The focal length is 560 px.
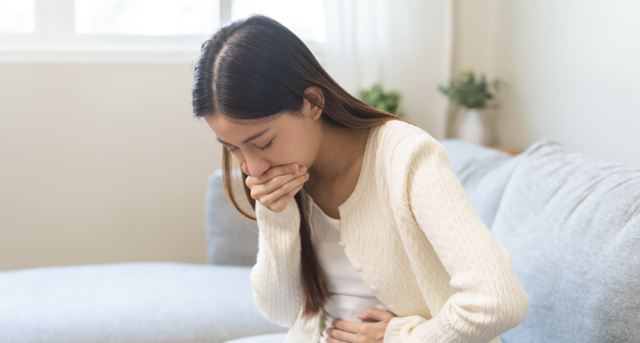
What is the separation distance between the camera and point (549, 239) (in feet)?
3.68

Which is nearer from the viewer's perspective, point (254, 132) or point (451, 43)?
point (254, 132)

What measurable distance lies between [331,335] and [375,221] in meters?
0.26

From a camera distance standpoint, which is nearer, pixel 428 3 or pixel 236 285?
pixel 236 285

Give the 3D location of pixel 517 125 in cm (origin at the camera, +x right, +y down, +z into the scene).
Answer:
(88, -21, 251)

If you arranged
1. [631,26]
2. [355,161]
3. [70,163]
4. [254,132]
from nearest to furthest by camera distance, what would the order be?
[254,132], [355,161], [631,26], [70,163]

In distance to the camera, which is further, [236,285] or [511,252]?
[236,285]

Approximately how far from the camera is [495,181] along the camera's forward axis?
149cm

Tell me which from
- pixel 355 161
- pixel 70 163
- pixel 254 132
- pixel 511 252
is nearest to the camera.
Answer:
pixel 254 132

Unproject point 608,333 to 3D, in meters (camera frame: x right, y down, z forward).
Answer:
(0.48, 0.27, 0.93)

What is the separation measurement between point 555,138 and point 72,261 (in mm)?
2183

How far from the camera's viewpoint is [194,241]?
2.73 metres

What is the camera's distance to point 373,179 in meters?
0.99

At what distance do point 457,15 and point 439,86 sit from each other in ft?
1.30

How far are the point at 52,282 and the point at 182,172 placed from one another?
0.97m

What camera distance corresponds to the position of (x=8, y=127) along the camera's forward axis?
96.3 inches

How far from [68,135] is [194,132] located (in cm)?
56

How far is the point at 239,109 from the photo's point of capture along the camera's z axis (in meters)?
0.84

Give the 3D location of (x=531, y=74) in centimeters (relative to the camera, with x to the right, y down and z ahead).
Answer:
(88, -40, 233)

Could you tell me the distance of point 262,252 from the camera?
1.13m

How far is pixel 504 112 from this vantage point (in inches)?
103

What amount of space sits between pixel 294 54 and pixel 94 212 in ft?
6.66

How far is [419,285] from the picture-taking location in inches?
38.4
